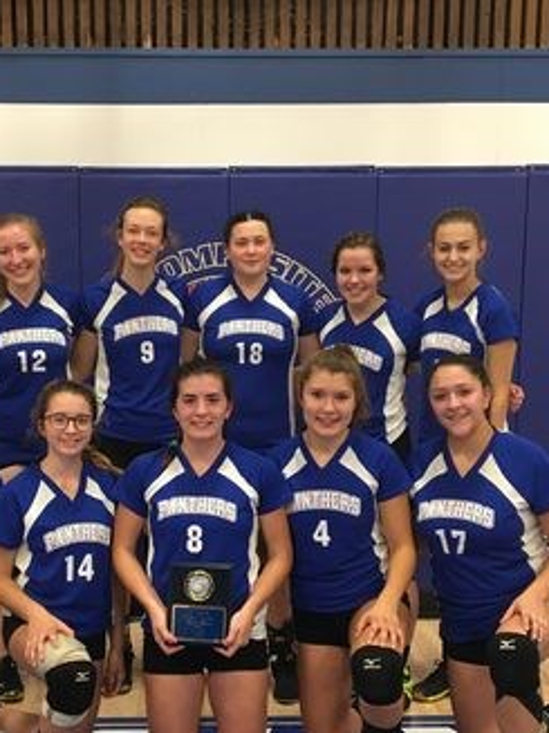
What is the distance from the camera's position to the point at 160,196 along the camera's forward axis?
5023 mm

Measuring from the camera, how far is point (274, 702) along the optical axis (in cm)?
418

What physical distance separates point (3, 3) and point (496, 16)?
232cm

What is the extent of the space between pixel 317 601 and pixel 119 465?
1184mm

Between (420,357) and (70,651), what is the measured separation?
1.93 meters

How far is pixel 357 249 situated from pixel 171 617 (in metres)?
1.59

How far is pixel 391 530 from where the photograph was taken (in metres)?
3.45

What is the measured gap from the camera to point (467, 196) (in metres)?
5.16

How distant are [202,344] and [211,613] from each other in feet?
4.28

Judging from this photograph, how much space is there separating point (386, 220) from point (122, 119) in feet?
4.32

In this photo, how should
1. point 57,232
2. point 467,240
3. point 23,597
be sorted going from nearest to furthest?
point 23,597 < point 467,240 < point 57,232

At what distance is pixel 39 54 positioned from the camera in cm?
508

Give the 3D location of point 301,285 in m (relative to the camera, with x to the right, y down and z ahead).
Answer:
(0.12, -0.37, 5.15)

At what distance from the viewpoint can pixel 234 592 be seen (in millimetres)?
3327

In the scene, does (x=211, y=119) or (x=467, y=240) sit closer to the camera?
(x=467, y=240)

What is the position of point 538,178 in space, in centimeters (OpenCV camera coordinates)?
(121, -86, 520)

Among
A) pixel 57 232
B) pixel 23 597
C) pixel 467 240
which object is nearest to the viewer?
pixel 23 597

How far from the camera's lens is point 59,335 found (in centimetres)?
416

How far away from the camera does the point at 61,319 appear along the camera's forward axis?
13.7 ft

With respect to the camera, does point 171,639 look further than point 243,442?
No

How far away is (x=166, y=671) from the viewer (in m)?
3.34

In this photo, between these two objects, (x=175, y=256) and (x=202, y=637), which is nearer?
(x=202, y=637)

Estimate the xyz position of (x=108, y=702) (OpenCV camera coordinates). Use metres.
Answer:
(-0.65, 1.32, 4.15)
